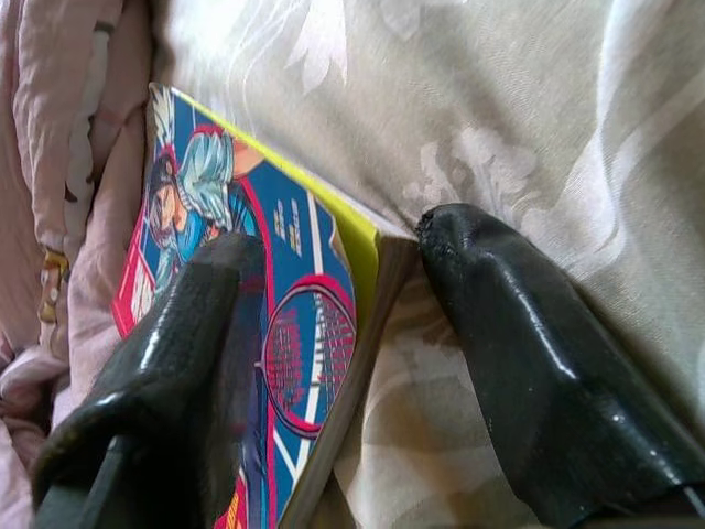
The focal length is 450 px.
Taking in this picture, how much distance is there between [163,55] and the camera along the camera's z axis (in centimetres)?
28.7

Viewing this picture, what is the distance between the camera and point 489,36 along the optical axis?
0.085 m

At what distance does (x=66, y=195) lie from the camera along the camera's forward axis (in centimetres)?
30.3

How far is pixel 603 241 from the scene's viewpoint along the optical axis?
7.0 centimetres

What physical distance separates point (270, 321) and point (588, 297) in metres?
0.076

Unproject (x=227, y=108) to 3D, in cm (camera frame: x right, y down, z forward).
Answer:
(-5.4, -6.4, 18.9)

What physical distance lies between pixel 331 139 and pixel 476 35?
0.165 feet

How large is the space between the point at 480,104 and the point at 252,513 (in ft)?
0.374

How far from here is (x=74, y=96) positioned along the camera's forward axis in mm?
293

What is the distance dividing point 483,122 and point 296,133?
0.226 ft

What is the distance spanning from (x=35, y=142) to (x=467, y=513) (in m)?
0.339

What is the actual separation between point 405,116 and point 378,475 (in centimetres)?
7.9

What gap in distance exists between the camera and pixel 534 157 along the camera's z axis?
0.081 m

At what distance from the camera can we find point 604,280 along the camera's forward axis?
0.070 meters

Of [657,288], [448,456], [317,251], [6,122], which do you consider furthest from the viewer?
[6,122]

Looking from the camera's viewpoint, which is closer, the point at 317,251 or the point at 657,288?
the point at 657,288

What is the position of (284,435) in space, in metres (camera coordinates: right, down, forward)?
(-0.016, 0.043, 0.108)

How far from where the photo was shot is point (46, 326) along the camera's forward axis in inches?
13.22

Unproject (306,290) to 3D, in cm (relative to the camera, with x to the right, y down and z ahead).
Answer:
(-1.1, 0.8, 10.6)

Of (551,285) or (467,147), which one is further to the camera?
(467,147)

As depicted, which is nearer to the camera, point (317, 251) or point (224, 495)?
point (224, 495)

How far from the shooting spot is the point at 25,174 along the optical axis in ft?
1.007

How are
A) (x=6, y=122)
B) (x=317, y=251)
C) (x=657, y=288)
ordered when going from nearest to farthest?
1. (x=657, y=288)
2. (x=317, y=251)
3. (x=6, y=122)
